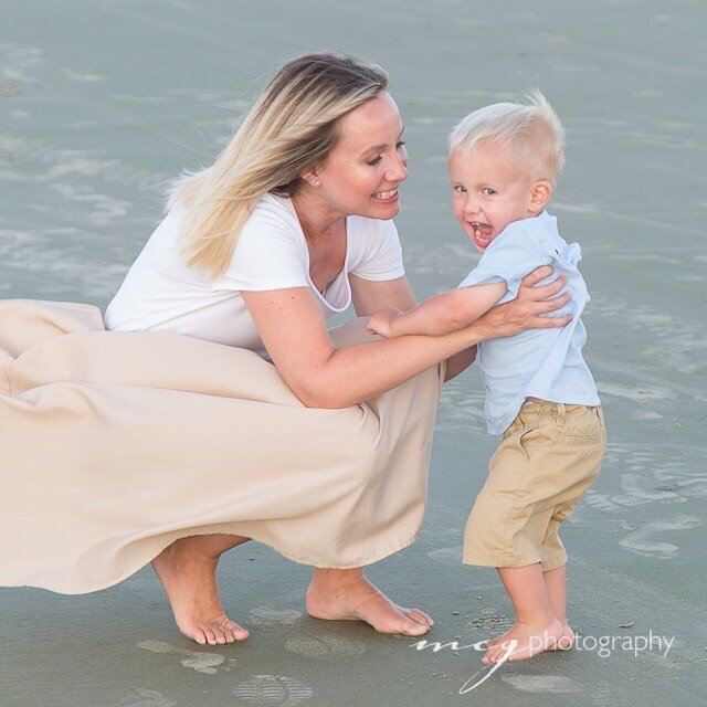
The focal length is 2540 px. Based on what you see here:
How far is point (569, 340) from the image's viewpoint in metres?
5.48

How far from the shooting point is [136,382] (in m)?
5.60

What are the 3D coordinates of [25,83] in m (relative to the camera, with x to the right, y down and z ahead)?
(-1.95, -1.61, 15.18)

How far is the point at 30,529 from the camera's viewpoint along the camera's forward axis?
215 inches

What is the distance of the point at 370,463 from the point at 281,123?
0.83 metres

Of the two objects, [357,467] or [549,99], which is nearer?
[357,467]

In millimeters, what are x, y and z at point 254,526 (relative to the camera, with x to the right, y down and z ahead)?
(-215, 376, 5534)

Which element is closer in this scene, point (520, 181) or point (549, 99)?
point (520, 181)

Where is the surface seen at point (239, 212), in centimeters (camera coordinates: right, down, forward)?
(-25, -31, 563)

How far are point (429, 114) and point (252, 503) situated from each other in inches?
352

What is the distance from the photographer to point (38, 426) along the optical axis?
18.0 ft

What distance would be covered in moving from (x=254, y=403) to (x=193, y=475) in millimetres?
212

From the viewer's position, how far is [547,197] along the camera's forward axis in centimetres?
565

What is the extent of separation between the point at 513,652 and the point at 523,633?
54 mm

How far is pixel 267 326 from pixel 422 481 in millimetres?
512

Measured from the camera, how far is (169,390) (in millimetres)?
5556

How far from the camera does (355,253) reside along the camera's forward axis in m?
6.33

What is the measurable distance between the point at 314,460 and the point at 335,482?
7 cm

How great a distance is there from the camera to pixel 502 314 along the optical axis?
5.40 m

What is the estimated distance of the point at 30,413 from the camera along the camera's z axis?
546cm
